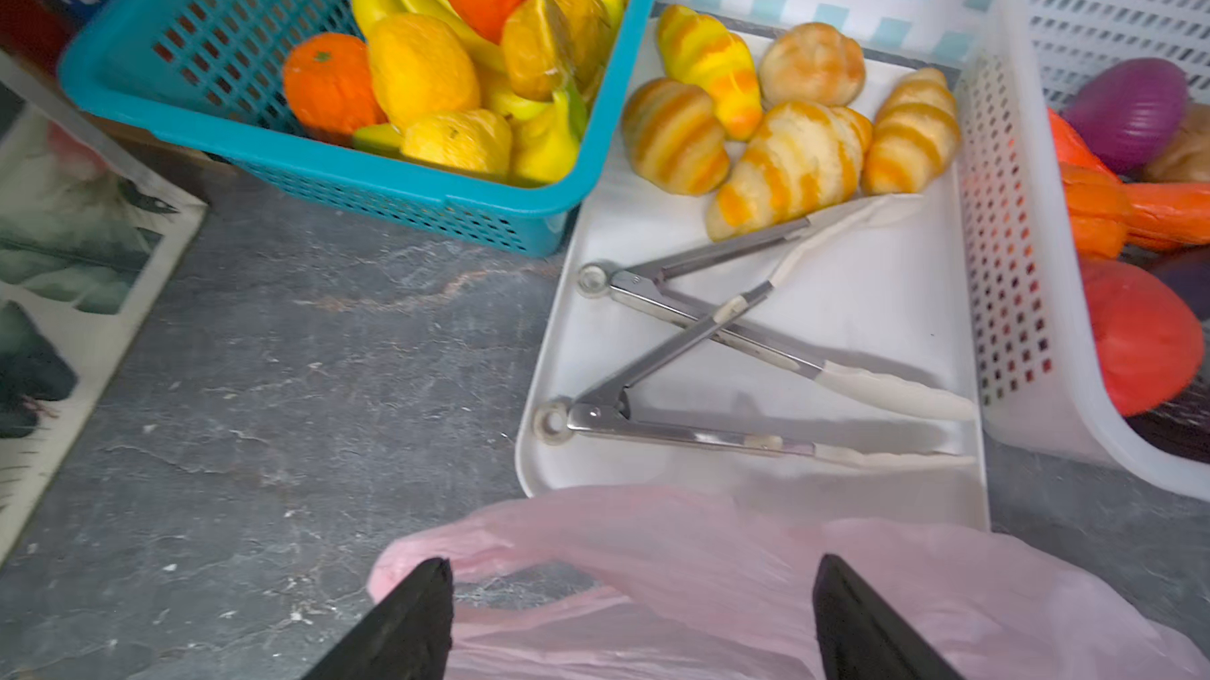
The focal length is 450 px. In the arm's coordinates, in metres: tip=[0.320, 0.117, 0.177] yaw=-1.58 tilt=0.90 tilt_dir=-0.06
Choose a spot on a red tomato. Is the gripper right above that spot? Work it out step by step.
Red tomato: pixel (1143, 338)
Going straight down, the gripper lands at: (612, 568)
Gap right in the image ≈ 0.246 m
Gap up in the image ≈ 0.089 m
Image right, in the arm's axes = (cos(yaw), sin(yaw)) = (cos(-1.58), sin(-1.58)) = (-0.009, -1.000)
Image up, in the arm's axes = (-sin(yaw), cos(yaw)) = (1.000, -0.009)
Move = gap right × image right + gap up × image up = 0.246 × (-0.009, -1.000) + 0.089 × (1.000, -0.009) = (0.087, -0.247) m
New position = tip + move = (0.320, 0.117) + (0.087, -0.247) = (0.407, -0.130) m
Length of the move = √(0.087² + (-0.247)²) = 0.262 m
Lined up (within 0.02 m)? 0.262 ≥ 0.02, so no
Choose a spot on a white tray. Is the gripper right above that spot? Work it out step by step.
White tray: pixel (870, 295)
Going straight down, the gripper lands at: (612, 568)
Gap right in the image ≈ 0.177 m
Gap up in the image ≈ 0.156 m
Image right, in the arm's axes = (cos(yaw), sin(yaw)) = (cos(-1.58), sin(-1.58)) = (-0.009, -1.000)
Image up, in the arm's axes = (-sin(yaw), cos(yaw)) = (1.000, -0.009)
Move = gap right × image right + gap up × image up = 0.177 × (-0.009, -1.000) + 0.156 × (1.000, -0.009) = (0.154, -0.178) m
New position = tip + move = (0.320, 0.117) + (0.154, -0.178) = (0.474, -0.061) m
Length of the move = √(0.154² + (-0.178)²) = 0.235 m
Lined up (within 0.02 m)? 0.235 ≥ 0.02, so no
